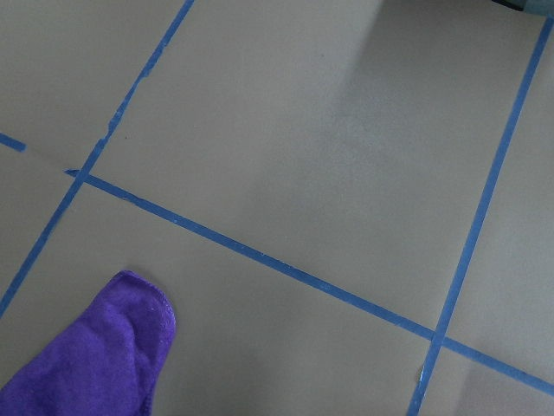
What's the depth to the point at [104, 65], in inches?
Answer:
18.1
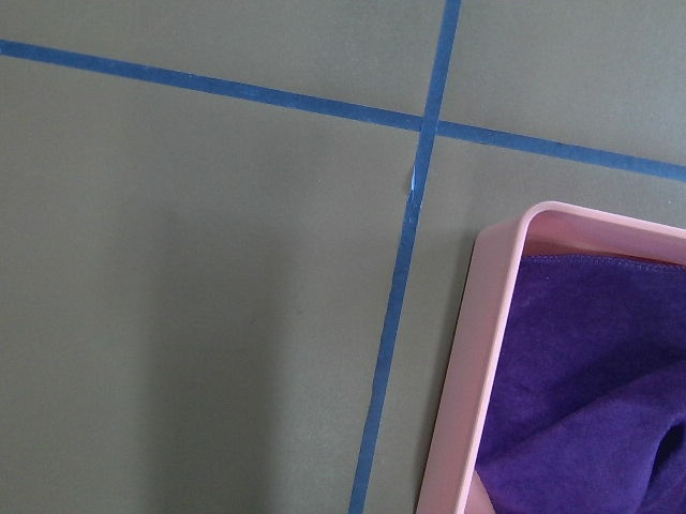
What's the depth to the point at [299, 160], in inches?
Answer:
13.1
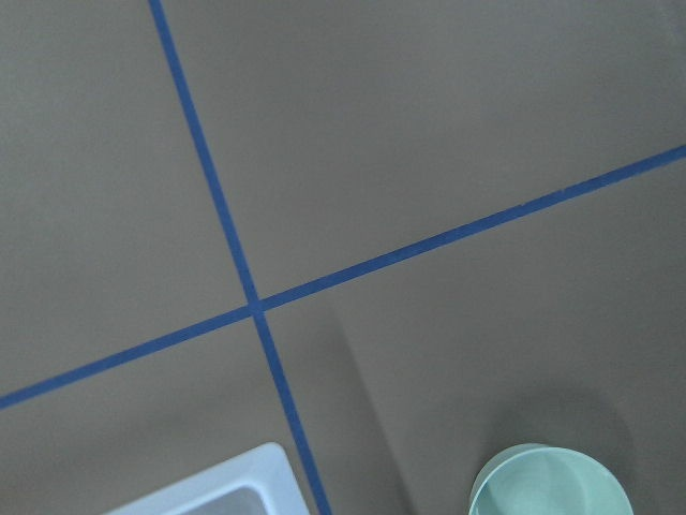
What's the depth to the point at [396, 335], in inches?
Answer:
15.9
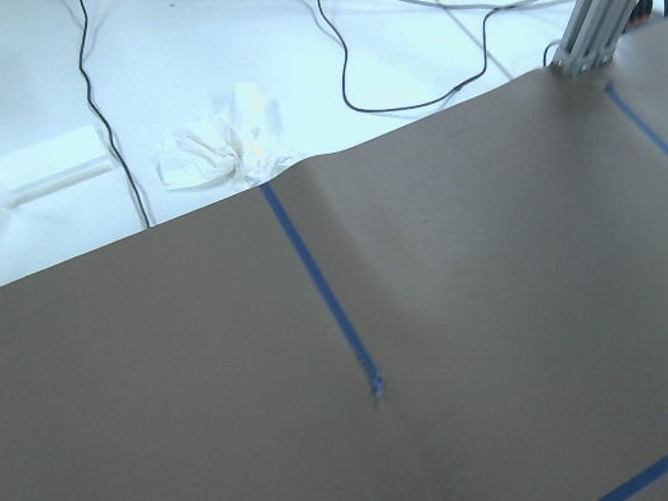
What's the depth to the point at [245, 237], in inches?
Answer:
22.0
